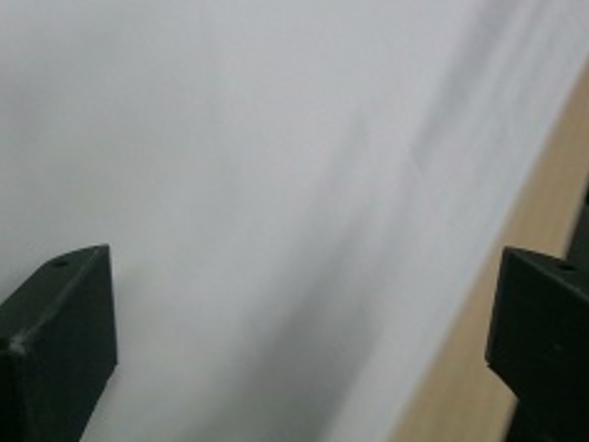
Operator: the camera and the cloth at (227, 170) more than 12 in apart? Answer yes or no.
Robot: no
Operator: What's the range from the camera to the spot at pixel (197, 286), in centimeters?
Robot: roughly 12 cm
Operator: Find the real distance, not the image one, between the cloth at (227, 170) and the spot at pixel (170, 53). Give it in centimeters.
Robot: roughly 3 cm
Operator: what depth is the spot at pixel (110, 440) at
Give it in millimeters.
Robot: roughly 102 mm
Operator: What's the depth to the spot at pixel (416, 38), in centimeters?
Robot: roughly 18 cm
